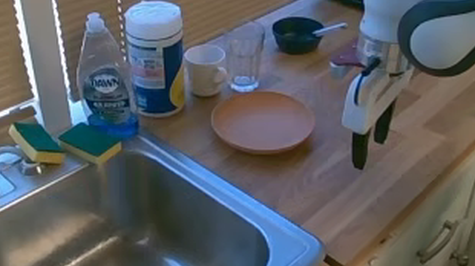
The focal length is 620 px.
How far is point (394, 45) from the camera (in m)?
0.857
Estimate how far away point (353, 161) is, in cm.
96.9
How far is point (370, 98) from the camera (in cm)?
85.5
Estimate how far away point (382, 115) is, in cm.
100.8
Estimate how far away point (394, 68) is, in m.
0.876
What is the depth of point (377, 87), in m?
0.868
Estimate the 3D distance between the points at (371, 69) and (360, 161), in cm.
17.1
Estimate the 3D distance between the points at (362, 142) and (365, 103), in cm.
10.3
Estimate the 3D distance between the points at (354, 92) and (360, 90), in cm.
1.1
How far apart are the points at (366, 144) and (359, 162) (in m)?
0.040
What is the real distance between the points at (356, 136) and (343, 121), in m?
0.065
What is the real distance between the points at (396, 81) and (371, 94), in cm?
10.5
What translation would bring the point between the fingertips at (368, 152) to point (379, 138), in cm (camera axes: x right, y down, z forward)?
2.5, -2.0, 2.6
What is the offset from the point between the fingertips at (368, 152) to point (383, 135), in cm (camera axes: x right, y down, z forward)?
3.0, -2.6, 1.8
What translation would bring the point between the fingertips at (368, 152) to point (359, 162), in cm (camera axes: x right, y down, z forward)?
-2.5, 1.2, -4.1
